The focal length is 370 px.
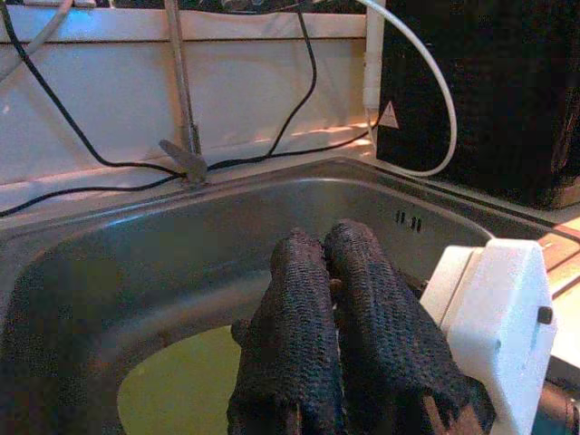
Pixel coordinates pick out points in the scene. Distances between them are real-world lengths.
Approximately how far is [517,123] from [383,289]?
0.454m

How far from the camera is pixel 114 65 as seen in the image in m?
0.465

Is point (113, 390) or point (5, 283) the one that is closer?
point (5, 283)

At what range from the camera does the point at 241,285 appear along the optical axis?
577 millimetres

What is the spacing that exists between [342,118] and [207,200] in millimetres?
345

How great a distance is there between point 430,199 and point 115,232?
1.355 feet

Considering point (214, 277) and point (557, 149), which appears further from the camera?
point (214, 277)

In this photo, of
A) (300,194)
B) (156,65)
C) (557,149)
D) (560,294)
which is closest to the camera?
(560,294)

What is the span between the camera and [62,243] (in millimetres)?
418

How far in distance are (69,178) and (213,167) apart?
8.06 inches

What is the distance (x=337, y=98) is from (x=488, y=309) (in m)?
0.664

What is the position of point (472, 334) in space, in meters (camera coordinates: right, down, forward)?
(0.044, 0.028, 0.089)

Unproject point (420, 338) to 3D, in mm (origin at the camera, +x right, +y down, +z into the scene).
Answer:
(21, 20, 61)

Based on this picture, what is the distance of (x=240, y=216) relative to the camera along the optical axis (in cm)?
55.5

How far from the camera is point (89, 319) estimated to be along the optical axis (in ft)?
1.463

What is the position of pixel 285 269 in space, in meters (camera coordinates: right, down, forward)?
(-0.001, 0.011, 0.076)

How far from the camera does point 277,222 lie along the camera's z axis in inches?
23.09

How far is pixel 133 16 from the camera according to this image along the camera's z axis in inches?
17.77

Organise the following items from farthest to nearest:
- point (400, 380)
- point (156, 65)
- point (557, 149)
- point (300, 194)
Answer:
point (300, 194) > point (156, 65) > point (557, 149) > point (400, 380)

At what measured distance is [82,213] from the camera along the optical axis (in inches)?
18.41

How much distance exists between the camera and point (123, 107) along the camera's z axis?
19.27 inches

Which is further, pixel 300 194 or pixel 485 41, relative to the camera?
pixel 300 194
